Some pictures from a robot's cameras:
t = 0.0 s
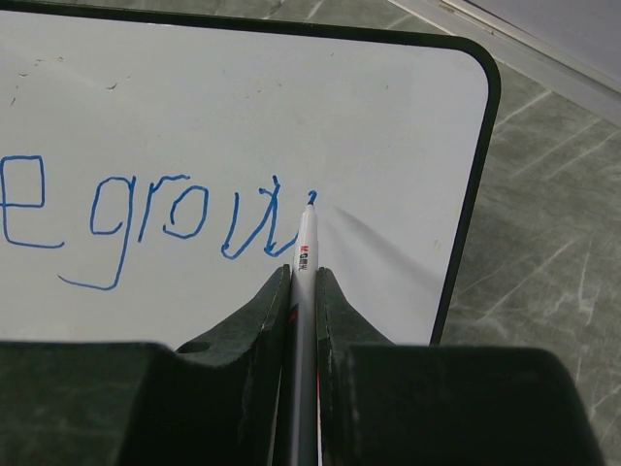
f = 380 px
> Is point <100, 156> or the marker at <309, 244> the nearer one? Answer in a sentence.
Comparing point <100, 156> and the marker at <309, 244>, the smaller distance from the camera belongs to the marker at <309, 244>.
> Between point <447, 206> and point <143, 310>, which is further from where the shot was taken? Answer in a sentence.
Of point <143, 310> and point <447, 206>, the one farther from the camera is point <143, 310>.
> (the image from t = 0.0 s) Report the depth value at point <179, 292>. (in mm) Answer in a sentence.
Relative to the camera, point <179, 292> sits at a depth of 243 millimeters.
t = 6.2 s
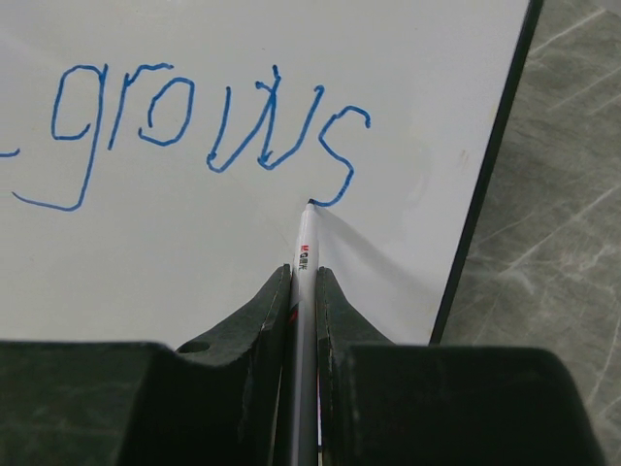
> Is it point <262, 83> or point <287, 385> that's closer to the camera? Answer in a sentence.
Comparing point <262, 83> and point <287, 385>, the smaller distance from the camera belongs to point <287, 385>.
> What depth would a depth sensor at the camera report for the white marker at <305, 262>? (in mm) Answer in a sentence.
The depth of the white marker at <305, 262> is 152 millimeters.
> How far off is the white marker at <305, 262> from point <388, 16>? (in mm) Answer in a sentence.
The straight-line distance between point <388, 16> and the white marker at <305, 262> is 105 millimeters.
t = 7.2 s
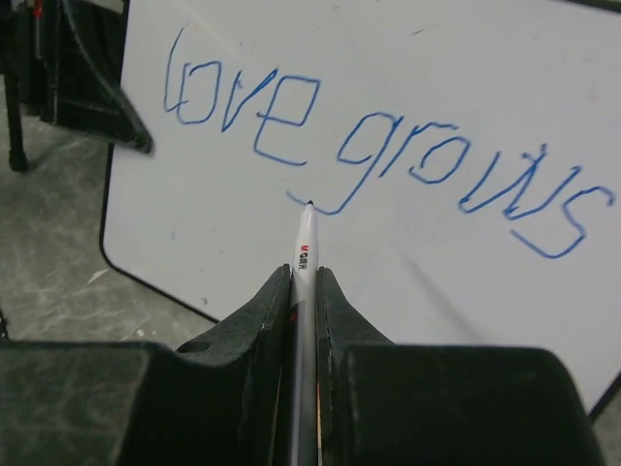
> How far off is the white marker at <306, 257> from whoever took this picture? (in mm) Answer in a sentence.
The distance between the lens and the white marker at <306, 257> is 156 millimeters.
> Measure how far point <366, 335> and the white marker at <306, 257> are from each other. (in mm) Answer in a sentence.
The vector from point <366, 335> to the white marker at <306, 257> has a length of 74 millimeters.
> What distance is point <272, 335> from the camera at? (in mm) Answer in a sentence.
The depth at point <272, 335> is 91 millimeters.
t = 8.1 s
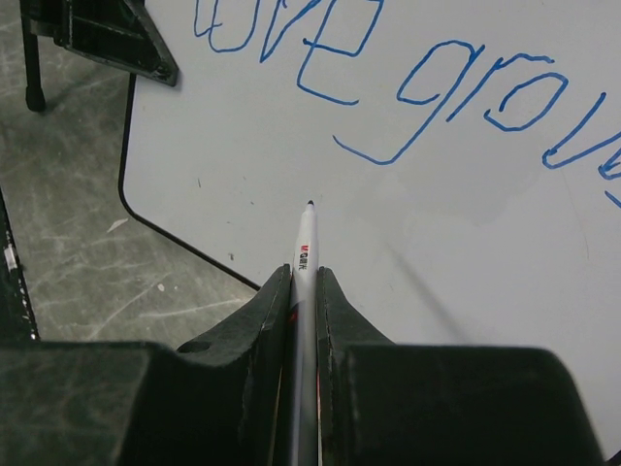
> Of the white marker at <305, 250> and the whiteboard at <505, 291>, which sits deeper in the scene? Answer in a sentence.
Given the white marker at <305, 250> and the whiteboard at <505, 291>, the farther one from the lens is the whiteboard.
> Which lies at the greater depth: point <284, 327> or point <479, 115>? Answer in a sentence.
Between point <284, 327> and point <479, 115>, the object deeper in the scene is point <479, 115>.
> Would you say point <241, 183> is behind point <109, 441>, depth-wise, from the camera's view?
Yes
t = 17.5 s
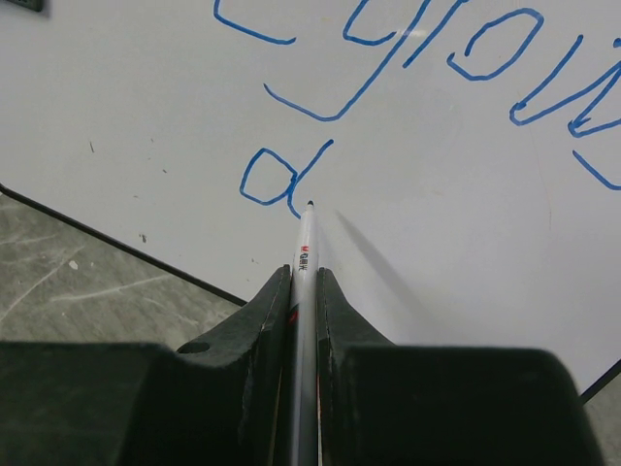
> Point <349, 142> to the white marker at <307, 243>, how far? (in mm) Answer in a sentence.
The straight-line distance between point <349, 142> and the white marker at <307, 243> is 65 millimeters.
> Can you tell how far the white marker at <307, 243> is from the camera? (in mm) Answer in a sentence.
Measured from the camera, the white marker at <307, 243> is 159 millimeters away.
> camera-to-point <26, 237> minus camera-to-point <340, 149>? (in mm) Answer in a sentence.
From the viewpoint, point <26, 237> is farther than point <340, 149> by approximately 105 millimeters.
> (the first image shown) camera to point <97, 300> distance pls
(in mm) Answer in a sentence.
The depth of point <97, 300> is 256 millimeters.
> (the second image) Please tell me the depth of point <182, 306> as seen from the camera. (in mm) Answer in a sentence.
The camera sees point <182, 306> at a depth of 221 millimeters.
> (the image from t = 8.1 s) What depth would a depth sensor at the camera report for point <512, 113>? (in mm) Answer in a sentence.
Along the camera's viewing axis, point <512, 113> is 210 millimeters out.
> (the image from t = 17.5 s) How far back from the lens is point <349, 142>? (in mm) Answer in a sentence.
Point <349, 142> sits 195 millimeters from the camera.
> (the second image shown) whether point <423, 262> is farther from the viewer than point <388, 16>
Yes
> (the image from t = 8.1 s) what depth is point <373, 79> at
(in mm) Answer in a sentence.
The picture puts point <373, 79> at a depth of 231 millimeters.
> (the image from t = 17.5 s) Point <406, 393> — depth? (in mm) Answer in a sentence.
The camera sees point <406, 393> at a depth of 33 millimeters.
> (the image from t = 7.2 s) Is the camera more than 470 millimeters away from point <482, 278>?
No
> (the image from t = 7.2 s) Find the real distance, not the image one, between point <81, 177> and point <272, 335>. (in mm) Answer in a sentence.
The vector from point <81, 177> to point <272, 335> has a length of 469 millimeters.
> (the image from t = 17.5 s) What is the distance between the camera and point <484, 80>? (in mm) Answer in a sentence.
By my estimate, point <484, 80> is 172 millimeters from the camera.
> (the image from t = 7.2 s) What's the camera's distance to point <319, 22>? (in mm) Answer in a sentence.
Point <319, 22> sits 254 millimeters from the camera.
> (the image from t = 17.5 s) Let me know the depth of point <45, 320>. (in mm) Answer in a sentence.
The camera is separated from point <45, 320> by 295 millimeters.
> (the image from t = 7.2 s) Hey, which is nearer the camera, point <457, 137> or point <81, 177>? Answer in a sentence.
When point <457, 137> and point <81, 177> are compared by distance to the camera, the closer is point <457, 137>.
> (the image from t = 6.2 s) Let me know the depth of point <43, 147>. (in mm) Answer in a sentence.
Relative to the camera, point <43, 147> sits at a depth of 203 millimeters.
